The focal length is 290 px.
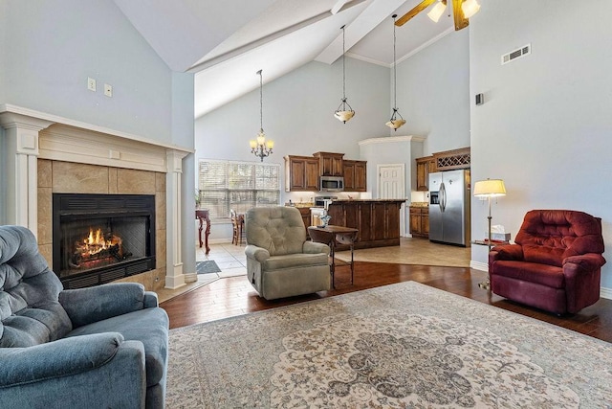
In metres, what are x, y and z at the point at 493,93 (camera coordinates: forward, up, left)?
(4.36, 1.67, -2.83)

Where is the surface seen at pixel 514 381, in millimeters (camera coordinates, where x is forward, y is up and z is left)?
(1748, -1070, -1263)

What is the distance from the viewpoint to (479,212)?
4641 millimetres

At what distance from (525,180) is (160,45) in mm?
4985

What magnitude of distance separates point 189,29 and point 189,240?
8.26 ft

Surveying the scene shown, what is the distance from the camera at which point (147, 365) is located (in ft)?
3.87

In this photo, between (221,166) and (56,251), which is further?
(221,166)

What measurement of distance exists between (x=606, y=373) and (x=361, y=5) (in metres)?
6.32

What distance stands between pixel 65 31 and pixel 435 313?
4187 mm

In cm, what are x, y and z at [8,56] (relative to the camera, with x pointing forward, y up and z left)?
(213, 109, 219)

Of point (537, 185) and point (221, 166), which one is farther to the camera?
point (221, 166)

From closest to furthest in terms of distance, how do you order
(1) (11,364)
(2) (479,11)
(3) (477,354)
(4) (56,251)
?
(1) (11,364) < (3) (477,354) < (4) (56,251) < (2) (479,11)

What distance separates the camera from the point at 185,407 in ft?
5.03

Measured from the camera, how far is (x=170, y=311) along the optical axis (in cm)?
288

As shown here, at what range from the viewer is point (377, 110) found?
31.7 ft

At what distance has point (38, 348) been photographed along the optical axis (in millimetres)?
1021

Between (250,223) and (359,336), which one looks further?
(250,223)

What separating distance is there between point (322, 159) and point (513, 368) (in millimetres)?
6827

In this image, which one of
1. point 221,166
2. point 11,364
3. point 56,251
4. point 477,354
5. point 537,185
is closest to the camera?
point 11,364

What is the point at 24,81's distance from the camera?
2232mm

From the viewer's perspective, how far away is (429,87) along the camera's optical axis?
28.2ft

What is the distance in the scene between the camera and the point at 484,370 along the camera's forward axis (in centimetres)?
186

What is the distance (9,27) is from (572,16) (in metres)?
5.68
